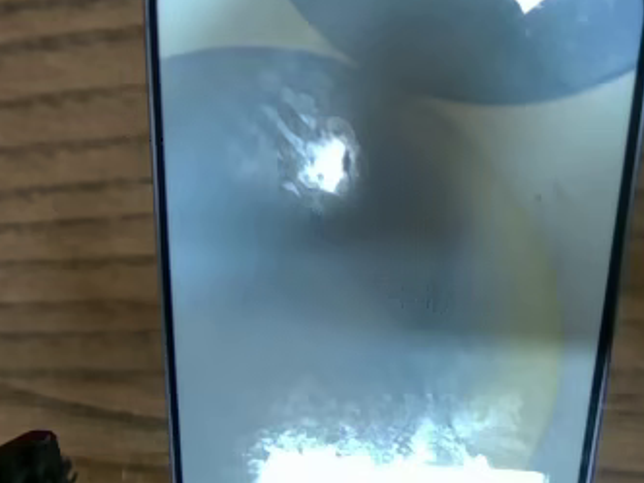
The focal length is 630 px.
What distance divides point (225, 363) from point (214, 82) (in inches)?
1.88

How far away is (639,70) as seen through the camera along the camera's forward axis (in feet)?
0.292

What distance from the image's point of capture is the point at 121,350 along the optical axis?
4.77 inches

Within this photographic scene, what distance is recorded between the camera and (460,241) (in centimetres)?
10.1

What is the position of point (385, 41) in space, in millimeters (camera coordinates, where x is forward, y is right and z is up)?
(93, 9, 30)

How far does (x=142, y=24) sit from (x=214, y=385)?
0.204ft

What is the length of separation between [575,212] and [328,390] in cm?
5.1

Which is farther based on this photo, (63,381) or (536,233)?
(63,381)

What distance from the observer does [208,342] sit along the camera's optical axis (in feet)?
0.365

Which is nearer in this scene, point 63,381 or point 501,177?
point 501,177

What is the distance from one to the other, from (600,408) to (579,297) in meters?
0.022

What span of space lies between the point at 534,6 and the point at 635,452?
8.2 cm

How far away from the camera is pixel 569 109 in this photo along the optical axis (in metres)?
0.092

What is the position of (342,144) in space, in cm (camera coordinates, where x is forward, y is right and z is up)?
(9.8, 0.3, 1.5)

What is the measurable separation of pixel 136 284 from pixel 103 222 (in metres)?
0.012

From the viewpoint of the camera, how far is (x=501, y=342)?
0.342 feet

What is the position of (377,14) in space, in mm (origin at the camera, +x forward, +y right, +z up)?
(92, 8, 33)

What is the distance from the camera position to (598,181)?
0.312 ft

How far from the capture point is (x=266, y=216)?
0.103 m

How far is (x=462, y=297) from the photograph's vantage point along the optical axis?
0.103m
